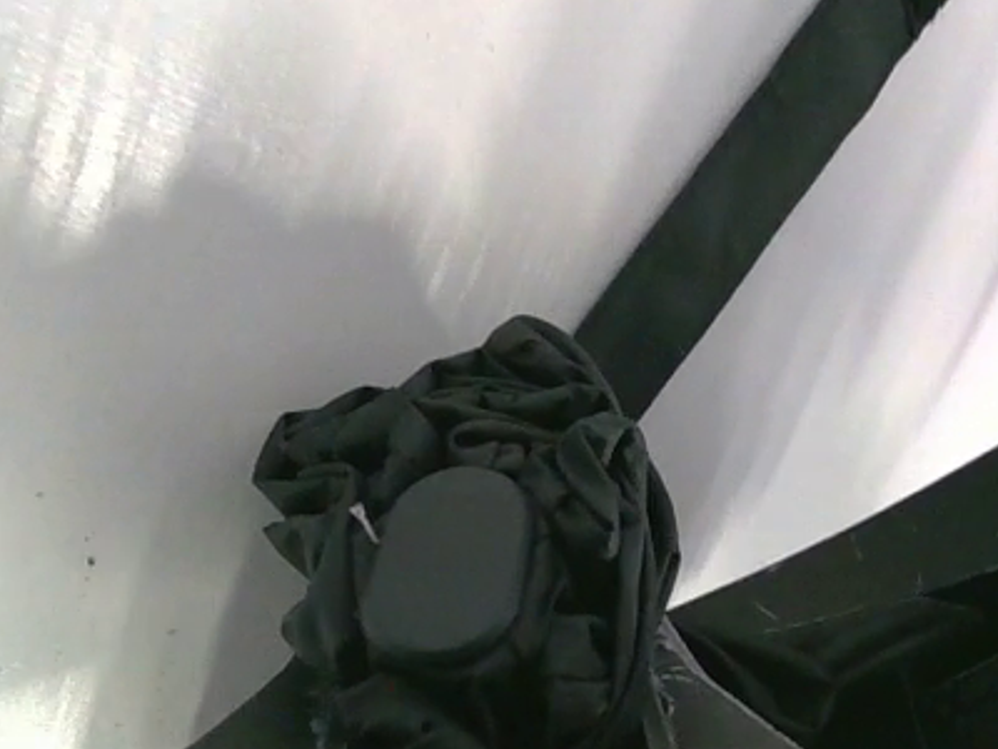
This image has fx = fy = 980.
In which direction and by how much should the end effector translate sideways to align with the flat black closure strap near <789, 143>? right by 5.2 centimetres
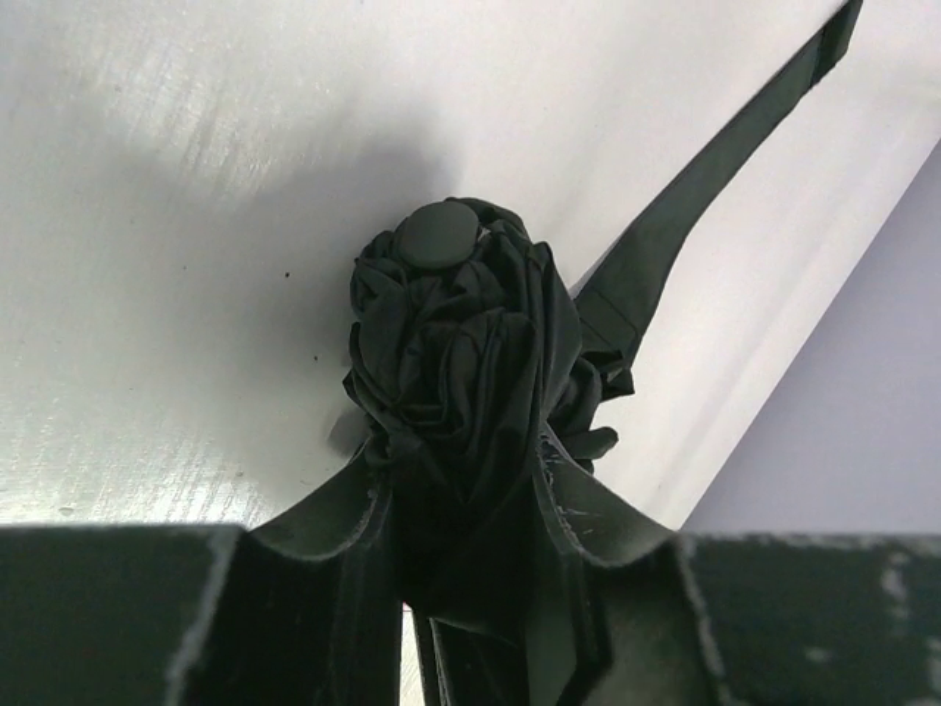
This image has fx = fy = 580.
In which direction and by how much should the end effector translate sideways to align with the closure strap? right by 9.5 centimetres
